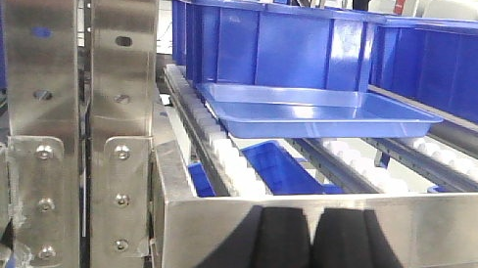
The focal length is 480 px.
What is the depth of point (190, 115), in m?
0.692
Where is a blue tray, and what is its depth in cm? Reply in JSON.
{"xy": [323, 110], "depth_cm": 84.3}
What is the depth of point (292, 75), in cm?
85.8
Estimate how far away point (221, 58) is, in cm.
80.1
